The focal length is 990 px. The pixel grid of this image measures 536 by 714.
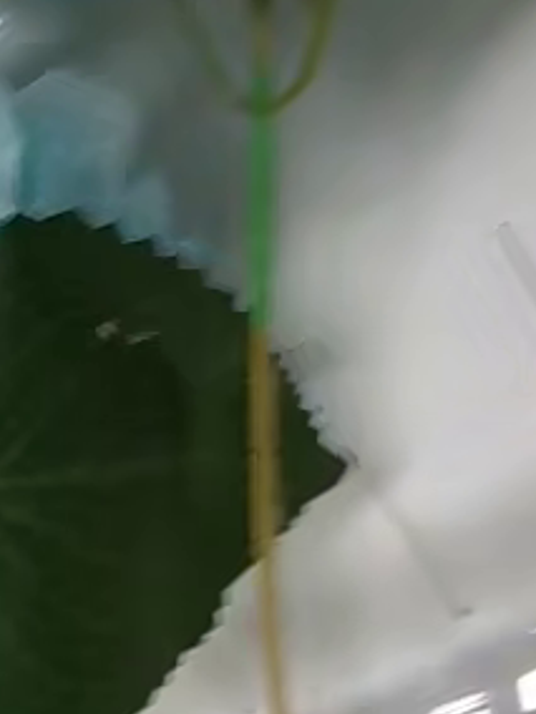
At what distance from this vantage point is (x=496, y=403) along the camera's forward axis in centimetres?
22.8

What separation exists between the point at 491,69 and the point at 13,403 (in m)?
0.123

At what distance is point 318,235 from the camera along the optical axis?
0.225 m

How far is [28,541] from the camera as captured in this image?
0.160 meters

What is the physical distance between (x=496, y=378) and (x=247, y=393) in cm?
6.6

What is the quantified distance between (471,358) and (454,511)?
0.036m

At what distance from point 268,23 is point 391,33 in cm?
2.6

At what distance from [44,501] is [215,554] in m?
0.037

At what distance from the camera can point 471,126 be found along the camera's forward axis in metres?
0.216

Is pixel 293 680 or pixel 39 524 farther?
pixel 293 680

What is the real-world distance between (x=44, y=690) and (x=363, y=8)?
0.152 meters

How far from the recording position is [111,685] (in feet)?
0.545

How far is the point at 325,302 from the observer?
0.228 m

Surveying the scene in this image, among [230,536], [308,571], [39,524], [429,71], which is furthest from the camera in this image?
[308,571]

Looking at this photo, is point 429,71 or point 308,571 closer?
point 429,71

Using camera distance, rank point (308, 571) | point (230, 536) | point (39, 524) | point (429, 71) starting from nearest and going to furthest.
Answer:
point (39, 524) < point (230, 536) < point (429, 71) < point (308, 571)

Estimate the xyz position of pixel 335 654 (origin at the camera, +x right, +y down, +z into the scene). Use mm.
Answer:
(16, 72, 243)

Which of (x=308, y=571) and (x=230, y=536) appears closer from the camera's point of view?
(x=230, y=536)

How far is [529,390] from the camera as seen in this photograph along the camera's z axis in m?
0.227

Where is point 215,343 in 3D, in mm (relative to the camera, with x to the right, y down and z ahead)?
(-10, -3, 185)

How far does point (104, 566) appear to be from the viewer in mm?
167

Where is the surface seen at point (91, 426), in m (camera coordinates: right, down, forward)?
(-0.030, 0.012, 0.168)

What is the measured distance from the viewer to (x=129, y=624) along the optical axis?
169 millimetres
